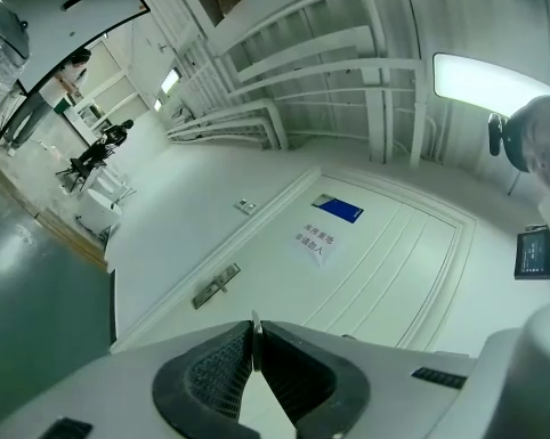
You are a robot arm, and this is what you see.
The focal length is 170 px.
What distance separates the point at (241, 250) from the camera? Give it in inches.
Maybe 38.8 in.
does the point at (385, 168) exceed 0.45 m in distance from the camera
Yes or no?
Yes.
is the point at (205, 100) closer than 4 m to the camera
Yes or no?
Yes.
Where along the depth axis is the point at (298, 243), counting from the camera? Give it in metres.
About 0.899 m.
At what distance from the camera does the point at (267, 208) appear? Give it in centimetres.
Close to 113.4 cm.
